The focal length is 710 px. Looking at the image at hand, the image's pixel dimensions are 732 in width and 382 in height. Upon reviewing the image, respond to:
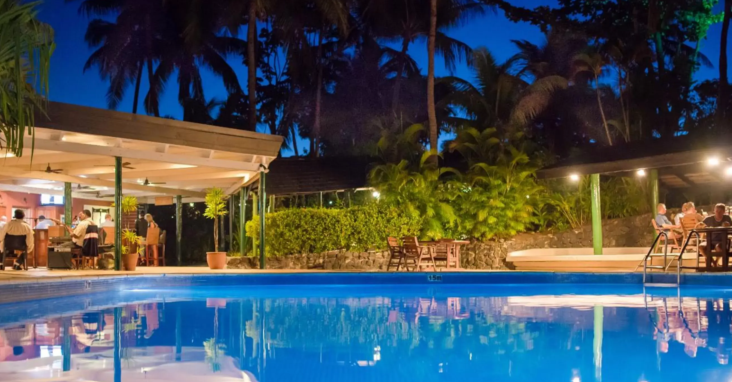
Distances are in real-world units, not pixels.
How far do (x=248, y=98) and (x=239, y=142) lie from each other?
1730 cm

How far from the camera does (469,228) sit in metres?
17.1

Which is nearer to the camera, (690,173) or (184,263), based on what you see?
(690,173)

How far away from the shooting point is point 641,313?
715 centimetres

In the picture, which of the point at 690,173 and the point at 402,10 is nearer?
the point at 690,173

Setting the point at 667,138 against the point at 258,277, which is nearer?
the point at 258,277

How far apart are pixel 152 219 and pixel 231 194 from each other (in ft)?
8.24

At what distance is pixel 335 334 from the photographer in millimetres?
5741

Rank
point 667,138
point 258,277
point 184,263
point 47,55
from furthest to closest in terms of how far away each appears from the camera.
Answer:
point 184,263, point 667,138, point 258,277, point 47,55

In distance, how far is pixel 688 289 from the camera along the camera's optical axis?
34.9 feet

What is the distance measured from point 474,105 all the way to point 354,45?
7349mm

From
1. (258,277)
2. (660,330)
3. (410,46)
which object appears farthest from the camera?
(410,46)

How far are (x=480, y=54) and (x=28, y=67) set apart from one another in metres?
18.5

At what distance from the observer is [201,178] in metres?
16.6

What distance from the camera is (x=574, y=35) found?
27.0 metres

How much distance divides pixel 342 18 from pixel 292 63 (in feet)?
14.8

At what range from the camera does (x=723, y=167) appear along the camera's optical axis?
16.8 meters

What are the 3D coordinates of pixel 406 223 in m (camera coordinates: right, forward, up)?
(0.93, 16.63, -0.75)

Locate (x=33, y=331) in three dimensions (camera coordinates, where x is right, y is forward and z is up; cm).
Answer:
(-283, 604, -120)

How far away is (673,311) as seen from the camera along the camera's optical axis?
7.36 metres

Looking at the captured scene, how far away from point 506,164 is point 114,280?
33.2 ft

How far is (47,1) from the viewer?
8.61 meters

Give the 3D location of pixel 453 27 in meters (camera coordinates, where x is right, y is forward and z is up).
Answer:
(2.98, 24.50, 5.59)
